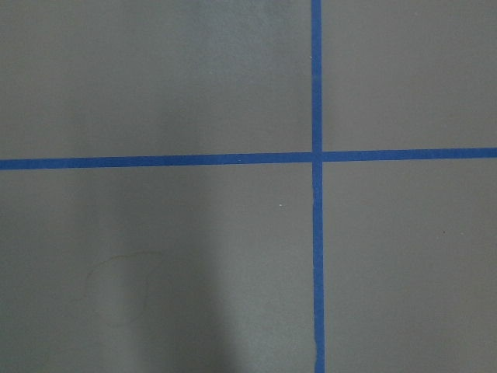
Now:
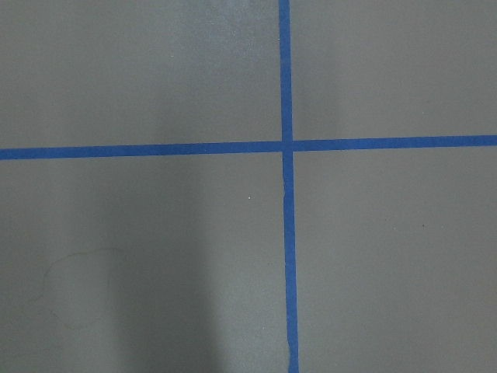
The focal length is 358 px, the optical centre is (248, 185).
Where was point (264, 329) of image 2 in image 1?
[293, 328]
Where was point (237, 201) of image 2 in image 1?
[269, 208]
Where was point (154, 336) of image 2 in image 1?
[190, 334]
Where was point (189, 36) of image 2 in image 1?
[226, 53]
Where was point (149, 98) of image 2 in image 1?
[188, 111]
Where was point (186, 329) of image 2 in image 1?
[220, 328]
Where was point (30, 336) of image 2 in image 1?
[75, 333]
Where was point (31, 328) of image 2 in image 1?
[75, 325]
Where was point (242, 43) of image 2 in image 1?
[276, 60]
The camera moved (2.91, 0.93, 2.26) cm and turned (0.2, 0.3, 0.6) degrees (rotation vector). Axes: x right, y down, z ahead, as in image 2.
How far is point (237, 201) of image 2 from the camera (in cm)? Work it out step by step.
Same point in image 1: (269, 208)
Lens distortion: small
With the camera's turn undone = (269, 208) rotated by (-0.2, -0.3, -0.6) degrees = (267, 209)
Shift in x = 267 − 237 = 30 px
Pixels from centre = 267 − 248 = 19 px
Depth = (focal length × move right − pixels from centre × move ahead) ÷ shift = (358 × 2.91 − 19 × 2.26) ÷ 30 = (1041.78 − 42.94) ÷ 30 = 998.84 ÷ 30 = 33.3 cm
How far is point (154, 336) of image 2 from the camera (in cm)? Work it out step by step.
Same point in image 1: (190, 334)
Lens distortion: small
With the camera's turn undone = (190, 334) rotated by (-0.2, -0.3, -0.6) degrees = (190, 336)
Shift in x = 190 − 154 = 36 px
Pixels from centre = 190 − 248 = -58 px
Depth = (focal length × move right − pixels from centre × move ahead) ÷ shift = (358 × 2.91 − (-58) × 2.26) ÷ 36 = (1041.78 − (-131.08)) ÷ 36 = 1172.86 ÷ 36 = 32.6 cm
